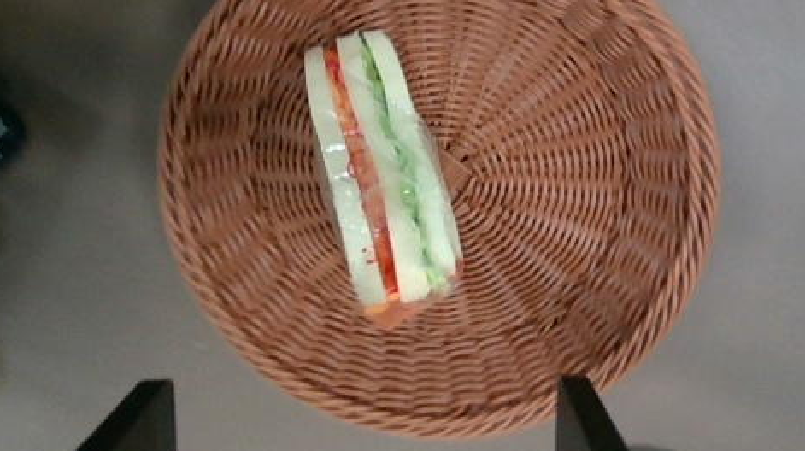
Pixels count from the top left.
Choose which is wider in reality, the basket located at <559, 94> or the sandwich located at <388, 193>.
basket
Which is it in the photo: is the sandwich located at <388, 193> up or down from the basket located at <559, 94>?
down
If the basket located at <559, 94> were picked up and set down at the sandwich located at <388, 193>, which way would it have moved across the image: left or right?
left
